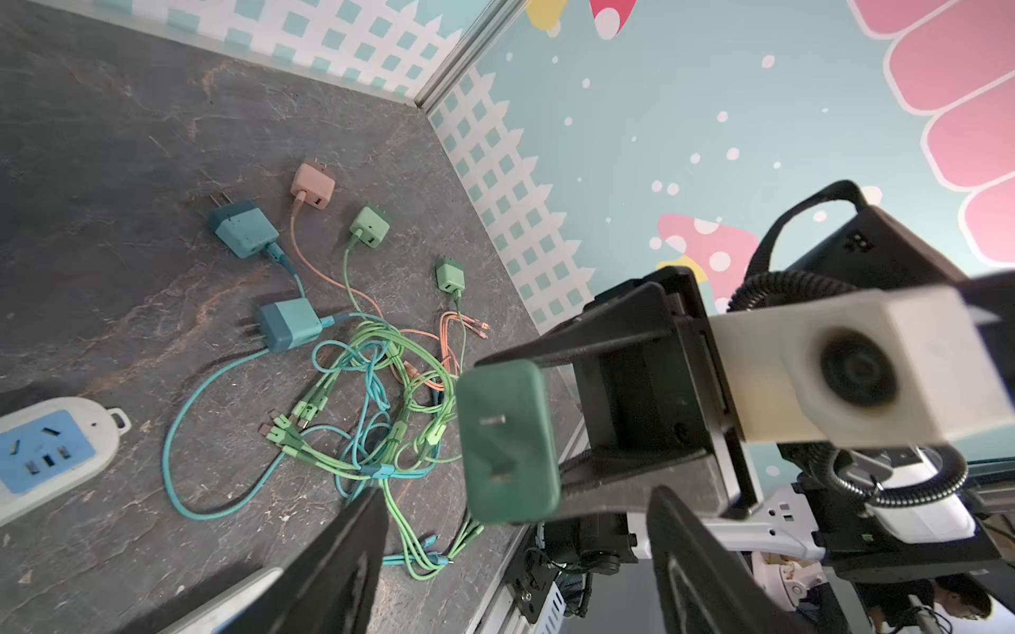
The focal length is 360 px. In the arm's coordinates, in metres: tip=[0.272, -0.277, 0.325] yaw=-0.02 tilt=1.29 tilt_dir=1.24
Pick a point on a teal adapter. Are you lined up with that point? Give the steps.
Teal adapter: pixel (291, 324)
Going straight down, the gripper lands at: (499, 513)
Offset right in the image ≈ -0.019 m
Offset up in the image ≈ 0.190 m
Image right, in the arm's axes = (cos(yaw), sin(yaw)) = (cos(-0.02), sin(-0.02)) = (1.000, -0.020)
Image up, in the arm's axes = (-sin(yaw), cos(yaw)) = (0.020, 1.000)
Move = offset right × image right + offset up × image up = -0.019 × (1.000, -0.020) + 0.190 × (0.020, 1.000) = (-0.015, 0.190) m
New position = tip + move = (0.272, -0.277) + (-0.015, 0.190) = (0.257, -0.087) m
Distance to move = √((-0.015)² + 0.190²) = 0.191 m
Lined up (within 0.02 m)? 0.191 ≥ 0.02, so no
